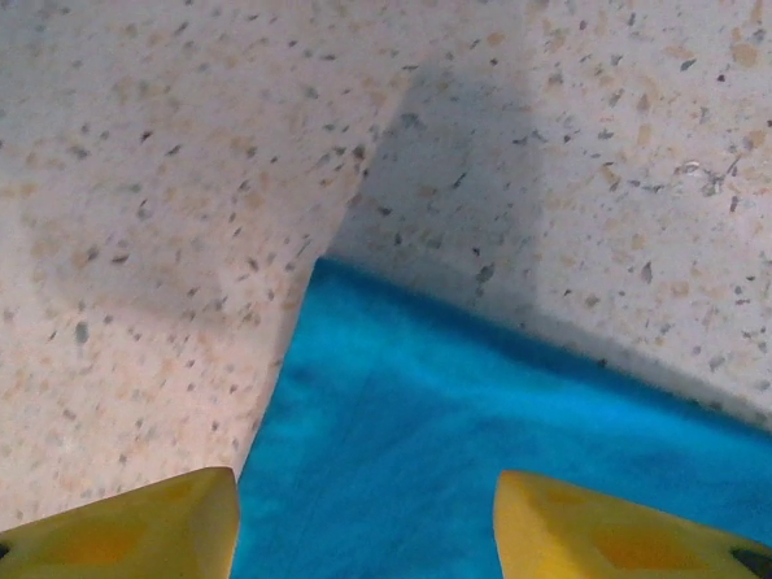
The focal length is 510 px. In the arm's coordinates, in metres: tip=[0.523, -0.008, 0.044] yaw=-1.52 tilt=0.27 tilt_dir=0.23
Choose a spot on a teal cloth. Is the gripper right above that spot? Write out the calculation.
Teal cloth: at (406, 401)
Spot straight below the gripper: (369, 436)
Error right in the image ~ 0.008 m
Error up in the image ~ 0.009 m
Image right, in the arm's axes = (cos(yaw), sin(yaw)) = (cos(-1.52), sin(-1.52)) = (0.051, -0.999)
Image up, in the arm's axes = (-sin(yaw), cos(yaw)) = (0.999, 0.051)
Move = error right * image right + error up * image up = 0.008 * (0.051, -0.999) + 0.009 * (0.999, 0.051) = (0.009, -0.008) m
Target = tip + move = (0.523, -0.008) + (0.009, -0.008) = (0.532, -0.016) m
Length of the move = sqrt(0.009**2 + (-0.008)**2) = 0.012 m
Lined up (within 0.02 m)? 0.012 < 0.02, so yes
